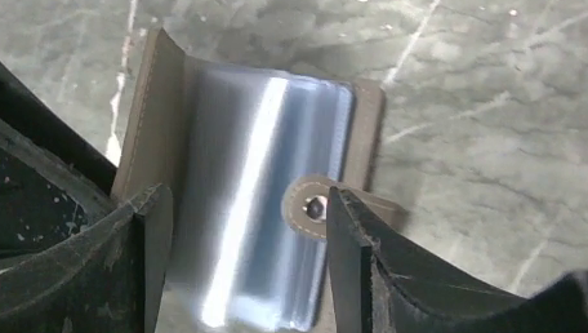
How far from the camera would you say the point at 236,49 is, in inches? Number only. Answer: 9.5
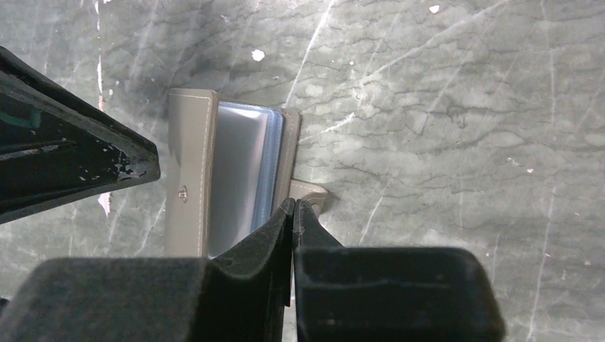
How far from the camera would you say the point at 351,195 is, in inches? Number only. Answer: 7.2
